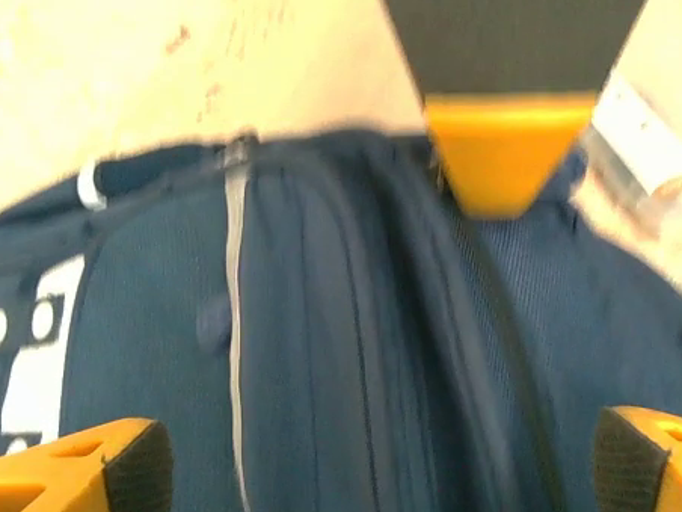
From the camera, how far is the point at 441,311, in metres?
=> 0.141 metres
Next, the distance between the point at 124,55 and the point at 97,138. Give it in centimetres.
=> 8.3 centimetres
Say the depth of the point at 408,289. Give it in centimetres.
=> 15.0 centimetres
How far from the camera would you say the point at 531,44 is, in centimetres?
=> 11.4 centimetres
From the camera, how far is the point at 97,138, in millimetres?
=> 460 millimetres
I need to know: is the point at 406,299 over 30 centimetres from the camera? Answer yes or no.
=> No
